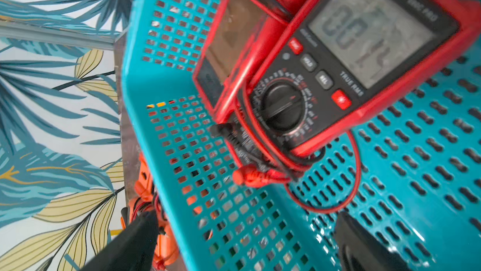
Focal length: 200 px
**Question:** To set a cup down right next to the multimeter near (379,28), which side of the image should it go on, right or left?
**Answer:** right

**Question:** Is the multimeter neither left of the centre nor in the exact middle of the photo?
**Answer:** yes

